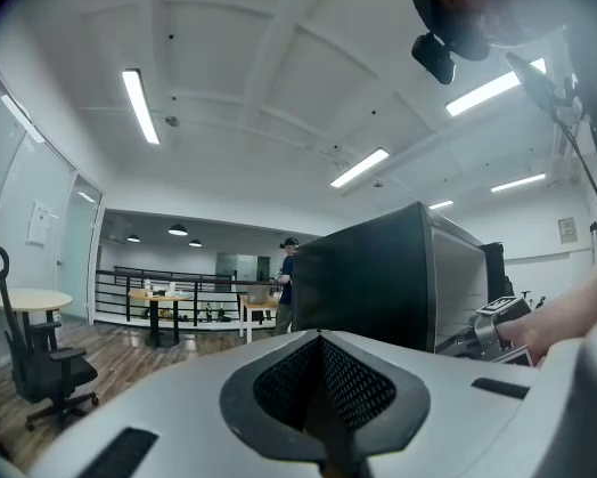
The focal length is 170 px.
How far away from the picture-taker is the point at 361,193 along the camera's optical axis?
4.379 m

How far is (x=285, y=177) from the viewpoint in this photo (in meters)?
3.840

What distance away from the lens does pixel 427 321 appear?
129 millimetres

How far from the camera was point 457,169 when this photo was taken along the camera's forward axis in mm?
2685

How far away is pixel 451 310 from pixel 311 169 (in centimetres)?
385.4

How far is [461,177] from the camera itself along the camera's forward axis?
2.822 meters

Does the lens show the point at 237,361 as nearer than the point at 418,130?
Yes

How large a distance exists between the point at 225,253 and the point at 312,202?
2.483 meters

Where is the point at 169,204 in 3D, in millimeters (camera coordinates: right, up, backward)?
(-2421, 651, -2851)

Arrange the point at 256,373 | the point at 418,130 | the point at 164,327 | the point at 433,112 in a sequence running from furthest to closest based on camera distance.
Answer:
the point at 164,327 → the point at 418,130 → the point at 433,112 → the point at 256,373

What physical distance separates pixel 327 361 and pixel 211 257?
14.728 feet

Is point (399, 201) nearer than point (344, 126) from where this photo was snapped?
No

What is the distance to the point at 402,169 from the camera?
10.648 ft

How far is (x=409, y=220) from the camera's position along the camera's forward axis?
6.46 inches

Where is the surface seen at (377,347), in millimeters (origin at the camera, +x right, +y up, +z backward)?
(41, -58, -76)

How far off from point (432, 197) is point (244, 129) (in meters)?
4.748

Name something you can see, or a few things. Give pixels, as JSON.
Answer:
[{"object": "person", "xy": [286, 284]}]

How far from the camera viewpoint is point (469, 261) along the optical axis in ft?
1.087
